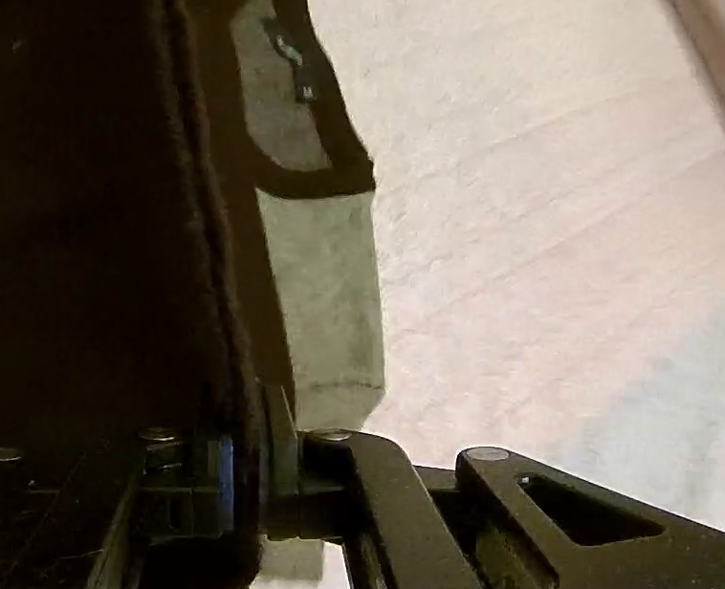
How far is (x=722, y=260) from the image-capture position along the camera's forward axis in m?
0.489

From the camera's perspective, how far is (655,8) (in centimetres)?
50.7

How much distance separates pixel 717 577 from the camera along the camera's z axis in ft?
0.215

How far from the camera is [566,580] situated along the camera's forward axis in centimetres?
6.6

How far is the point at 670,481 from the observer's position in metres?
0.416

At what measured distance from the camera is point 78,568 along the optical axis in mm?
64

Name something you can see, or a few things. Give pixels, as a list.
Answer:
- neck label (293, 55)
